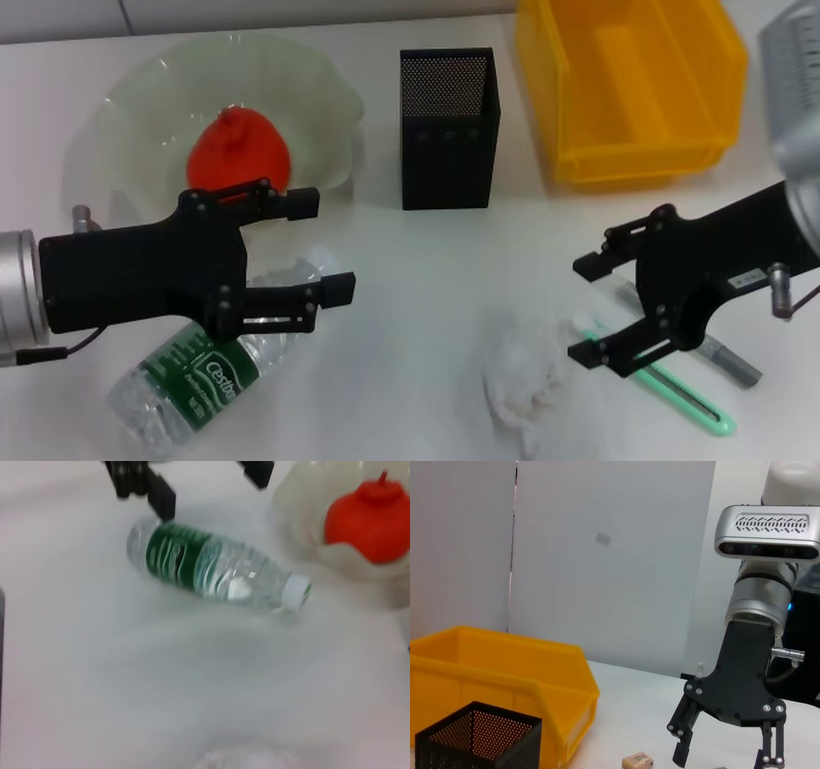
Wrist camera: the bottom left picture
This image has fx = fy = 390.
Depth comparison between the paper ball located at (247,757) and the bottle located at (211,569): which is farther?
The bottle

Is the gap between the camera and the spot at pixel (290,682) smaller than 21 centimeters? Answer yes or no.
No

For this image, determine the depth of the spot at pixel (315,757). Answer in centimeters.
27.2 centimeters

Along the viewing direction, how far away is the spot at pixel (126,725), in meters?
0.298 meters

